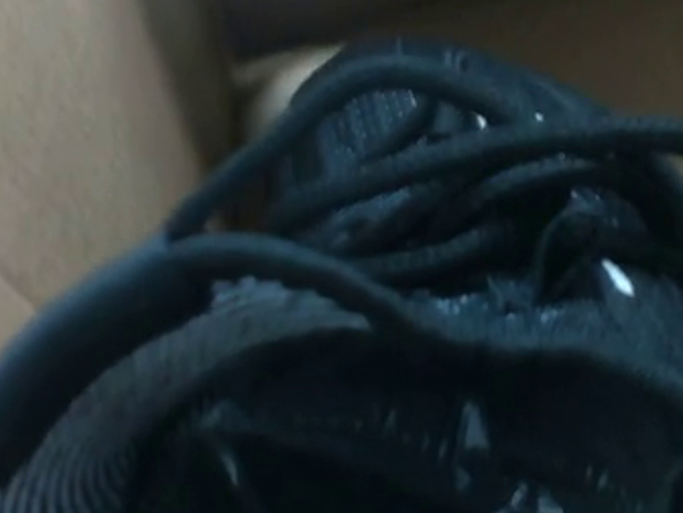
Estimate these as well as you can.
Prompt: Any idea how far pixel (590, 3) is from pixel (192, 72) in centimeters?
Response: about 10 cm

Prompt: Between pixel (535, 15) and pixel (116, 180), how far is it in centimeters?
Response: about 13 cm

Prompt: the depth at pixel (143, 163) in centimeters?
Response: about 28 cm

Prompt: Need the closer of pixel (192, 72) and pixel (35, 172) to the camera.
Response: pixel (35, 172)

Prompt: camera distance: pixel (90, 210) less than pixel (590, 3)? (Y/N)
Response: Y

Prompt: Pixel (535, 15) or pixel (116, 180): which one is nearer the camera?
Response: pixel (116, 180)

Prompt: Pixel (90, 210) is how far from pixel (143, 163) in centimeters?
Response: about 3 cm

